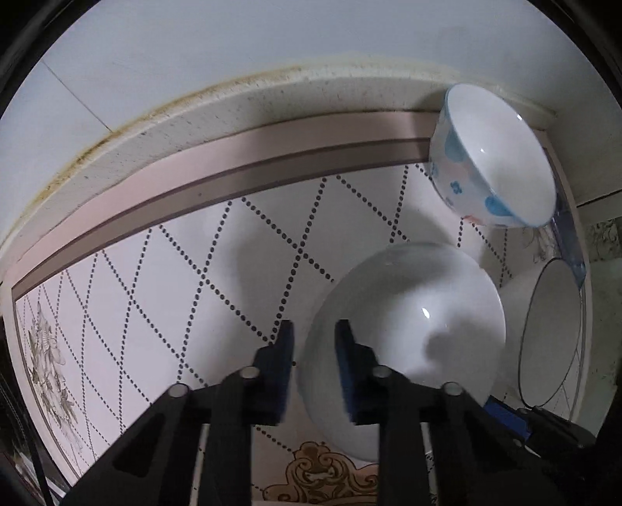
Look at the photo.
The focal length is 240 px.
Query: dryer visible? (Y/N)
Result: N
Query: Is the distance from the camera to the point at x=366, y=168 greater than the distance to the point at x=350, y=398? (Y/N)
Result: Y
Query: How far is the patterned tablecloth at pixel x=194, y=273 from where the picture was taken (millimeters)? Answer in a sentence.
Result: From the viewpoint of this photo, the patterned tablecloth at pixel x=194, y=273 is 150mm away.
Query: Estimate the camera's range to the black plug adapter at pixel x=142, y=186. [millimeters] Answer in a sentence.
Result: The camera can't see the black plug adapter from here.
Query: Estimate how far from the lens the plain white bowl at pixel x=408, y=331 is. [millimeters] Answer in a sentence.
Result: The distance between the lens and the plain white bowl at pixel x=408, y=331 is 144mm.
Query: what is distance of the point at x=168, y=134 to the camera
[millimeters] Answer in a sentence.
Result: The distance between the lens and the point at x=168, y=134 is 138mm.
